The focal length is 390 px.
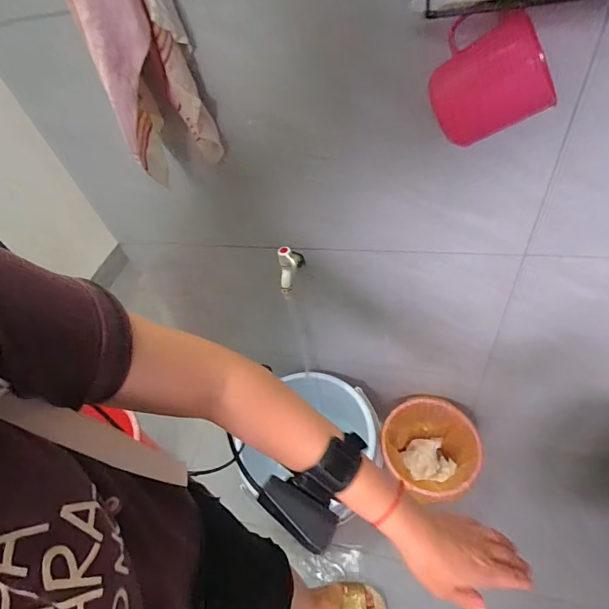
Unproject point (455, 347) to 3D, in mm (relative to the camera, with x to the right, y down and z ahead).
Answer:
(344, 99, 885)

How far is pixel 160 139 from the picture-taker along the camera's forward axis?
0.57 metres

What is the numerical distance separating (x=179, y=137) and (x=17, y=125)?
314 millimetres

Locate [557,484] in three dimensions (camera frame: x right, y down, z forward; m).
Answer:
(0.688, 0.489, 1.060)

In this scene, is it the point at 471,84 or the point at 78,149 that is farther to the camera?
the point at 78,149

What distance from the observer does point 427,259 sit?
68.9cm

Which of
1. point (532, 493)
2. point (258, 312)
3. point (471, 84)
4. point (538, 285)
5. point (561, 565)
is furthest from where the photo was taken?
point (532, 493)

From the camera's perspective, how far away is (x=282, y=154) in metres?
0.60

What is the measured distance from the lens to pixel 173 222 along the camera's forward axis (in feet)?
2.49

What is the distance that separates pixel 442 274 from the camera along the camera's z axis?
2.330 ft

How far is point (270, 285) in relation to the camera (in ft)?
2.69

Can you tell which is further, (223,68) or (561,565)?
(561,565)

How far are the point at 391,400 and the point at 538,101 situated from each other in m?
0.84

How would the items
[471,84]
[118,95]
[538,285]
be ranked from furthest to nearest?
1. [538,285]
2. [118,95]
3. [471,84]

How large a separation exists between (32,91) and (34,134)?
0.08 meters

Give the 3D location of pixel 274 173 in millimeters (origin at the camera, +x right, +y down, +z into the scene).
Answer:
(-49, -214, 635)

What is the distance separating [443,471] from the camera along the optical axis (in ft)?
3.43

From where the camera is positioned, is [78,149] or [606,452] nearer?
[78,149]

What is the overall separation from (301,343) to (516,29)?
29.96 inches

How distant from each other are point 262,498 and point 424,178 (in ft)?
1.59

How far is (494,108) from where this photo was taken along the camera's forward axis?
16.35 inches

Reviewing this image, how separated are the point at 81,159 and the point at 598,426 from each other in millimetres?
1341

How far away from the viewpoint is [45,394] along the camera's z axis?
24.9 cm
